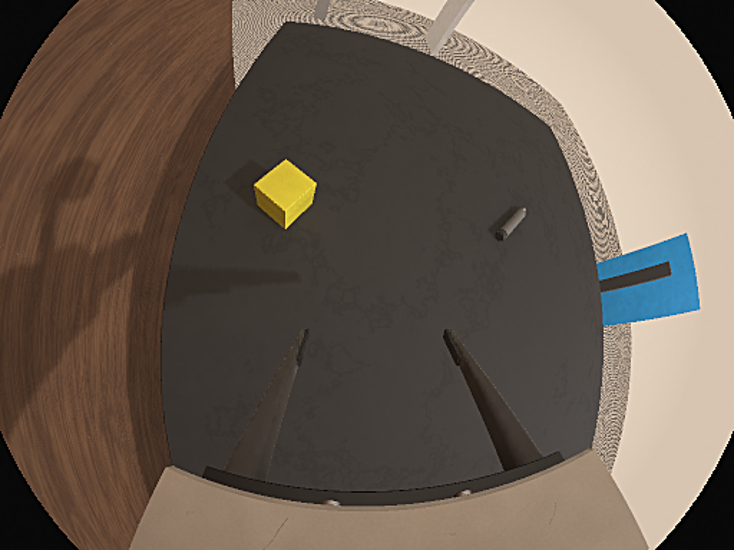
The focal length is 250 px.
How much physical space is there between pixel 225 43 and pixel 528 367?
781mm

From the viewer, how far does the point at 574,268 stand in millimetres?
347

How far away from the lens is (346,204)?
0.230 metres

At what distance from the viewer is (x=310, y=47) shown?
0.905ft

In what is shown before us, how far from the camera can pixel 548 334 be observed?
286mm

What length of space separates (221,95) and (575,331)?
0.854m

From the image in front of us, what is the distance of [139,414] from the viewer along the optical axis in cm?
21.1

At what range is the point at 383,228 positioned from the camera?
0.776 feet

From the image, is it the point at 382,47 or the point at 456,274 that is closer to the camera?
the point at 456,274

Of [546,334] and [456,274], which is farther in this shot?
[546,334]

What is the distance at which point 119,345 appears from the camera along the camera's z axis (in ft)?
0.638

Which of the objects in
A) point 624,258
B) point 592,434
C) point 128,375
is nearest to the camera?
point 128,375

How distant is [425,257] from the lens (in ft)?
0.801

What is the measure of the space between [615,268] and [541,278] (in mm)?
2137

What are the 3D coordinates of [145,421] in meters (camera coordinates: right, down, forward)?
(-0.337, 0.224, 0.220)

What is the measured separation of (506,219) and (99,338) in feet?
1.768

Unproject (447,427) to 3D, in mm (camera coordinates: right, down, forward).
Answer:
(83, 157, 212)
